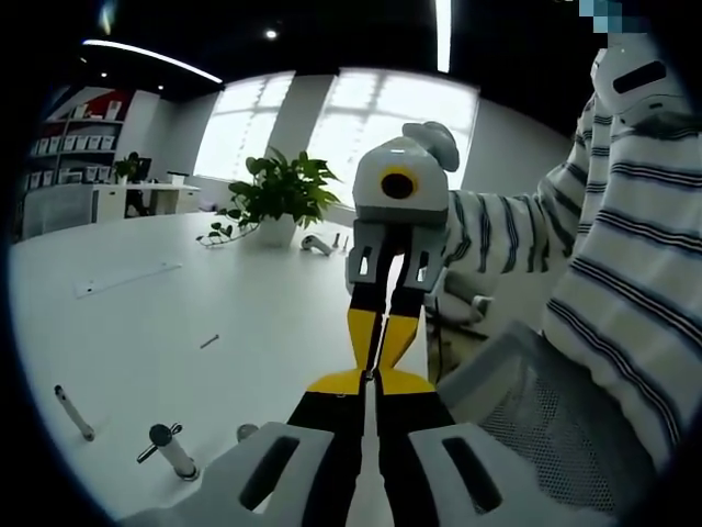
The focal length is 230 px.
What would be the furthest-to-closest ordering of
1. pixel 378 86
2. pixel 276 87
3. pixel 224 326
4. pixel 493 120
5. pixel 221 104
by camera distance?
pixel 221 104, pixel 276 87, pixel 378 86, pixel 493 120, pixel 224 326

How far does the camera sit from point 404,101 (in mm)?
2115

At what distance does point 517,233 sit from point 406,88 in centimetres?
272.9

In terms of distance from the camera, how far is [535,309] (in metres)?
2.031

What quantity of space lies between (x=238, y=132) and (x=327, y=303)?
3.591m

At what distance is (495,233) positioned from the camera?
0.266 metres

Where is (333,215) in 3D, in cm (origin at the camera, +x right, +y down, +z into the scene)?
(-34.6, -57.1, 248.8)

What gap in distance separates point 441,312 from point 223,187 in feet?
11.002

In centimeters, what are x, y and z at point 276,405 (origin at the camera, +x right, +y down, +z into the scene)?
(-9.7, 15.0, 20.9)

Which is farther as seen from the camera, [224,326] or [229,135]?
[229,135]

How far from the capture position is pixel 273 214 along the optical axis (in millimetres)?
704

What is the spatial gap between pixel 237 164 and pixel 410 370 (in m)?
3.563

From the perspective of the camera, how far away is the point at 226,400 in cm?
18.7

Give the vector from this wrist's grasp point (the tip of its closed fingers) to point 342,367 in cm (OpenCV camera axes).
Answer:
(-3.6, 8.3, 19.5)

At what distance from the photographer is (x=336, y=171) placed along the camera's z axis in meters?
2.440

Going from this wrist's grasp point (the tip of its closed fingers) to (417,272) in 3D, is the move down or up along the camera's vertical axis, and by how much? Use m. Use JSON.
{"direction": "up", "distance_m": 0.055}

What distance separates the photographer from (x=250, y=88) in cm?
254.6

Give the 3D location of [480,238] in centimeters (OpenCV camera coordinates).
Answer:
(14.5, -3.7, 26.7)

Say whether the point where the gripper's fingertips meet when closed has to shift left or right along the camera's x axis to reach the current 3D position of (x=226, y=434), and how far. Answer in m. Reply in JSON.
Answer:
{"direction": "left", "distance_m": 0.135}

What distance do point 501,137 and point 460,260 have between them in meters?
2.512

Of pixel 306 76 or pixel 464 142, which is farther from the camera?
pixel 306 76

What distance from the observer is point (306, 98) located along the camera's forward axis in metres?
2.323

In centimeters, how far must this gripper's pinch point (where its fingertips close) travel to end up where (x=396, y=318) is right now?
4.8

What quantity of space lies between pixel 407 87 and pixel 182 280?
2844mm

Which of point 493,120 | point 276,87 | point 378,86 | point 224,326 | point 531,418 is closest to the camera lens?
point 531,418

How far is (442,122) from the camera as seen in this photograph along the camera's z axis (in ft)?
6.803

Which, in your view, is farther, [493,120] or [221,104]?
[221,104]
